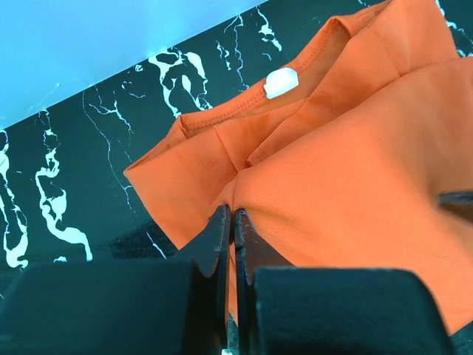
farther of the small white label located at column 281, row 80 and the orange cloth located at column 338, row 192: small white label
